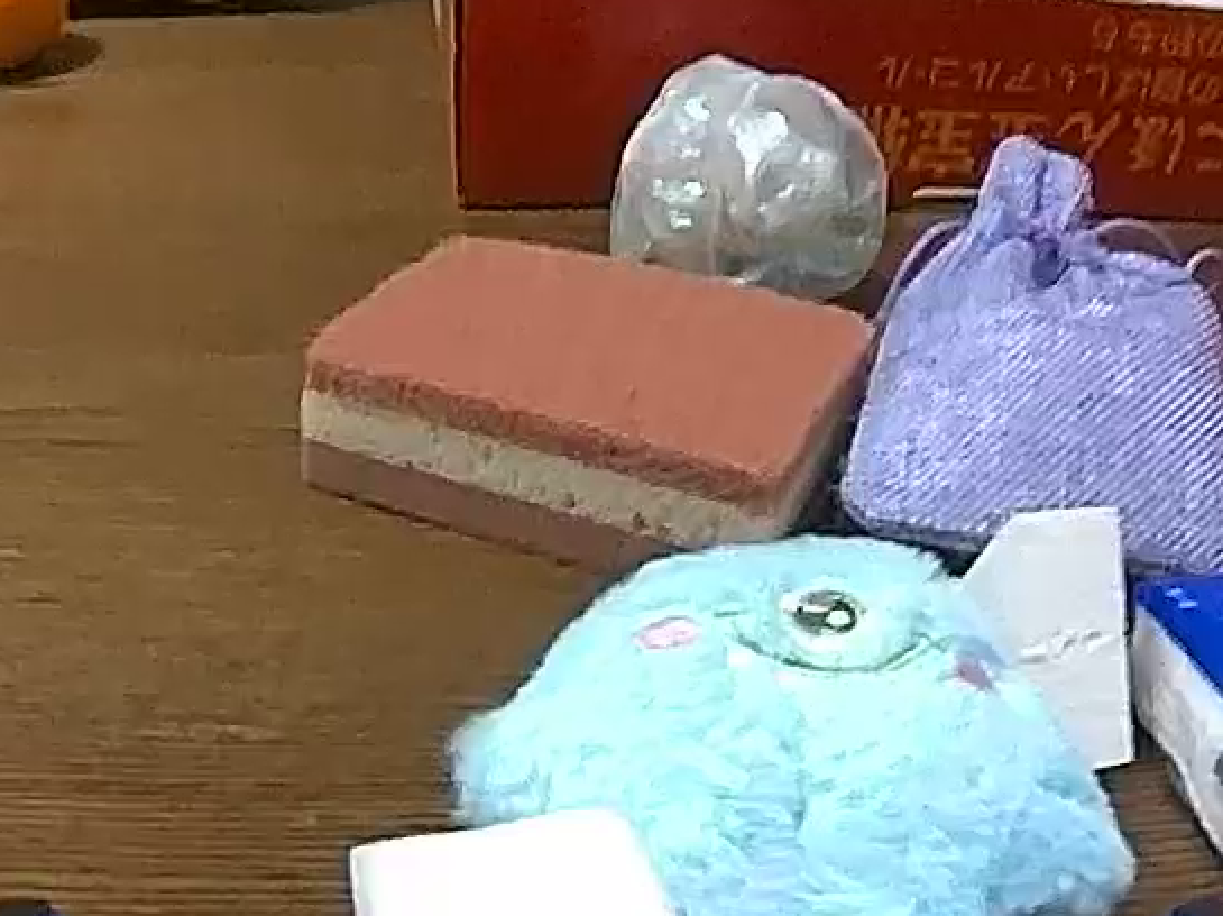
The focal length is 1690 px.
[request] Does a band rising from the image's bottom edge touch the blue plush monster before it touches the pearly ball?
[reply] yes
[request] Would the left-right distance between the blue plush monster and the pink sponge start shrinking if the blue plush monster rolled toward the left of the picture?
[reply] yes
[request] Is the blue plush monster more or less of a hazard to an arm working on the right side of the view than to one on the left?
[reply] more
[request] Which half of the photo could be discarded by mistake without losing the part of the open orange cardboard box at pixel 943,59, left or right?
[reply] left
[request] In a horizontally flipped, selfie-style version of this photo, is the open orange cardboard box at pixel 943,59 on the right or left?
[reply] left
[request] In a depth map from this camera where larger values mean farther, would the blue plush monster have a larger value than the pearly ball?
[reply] no
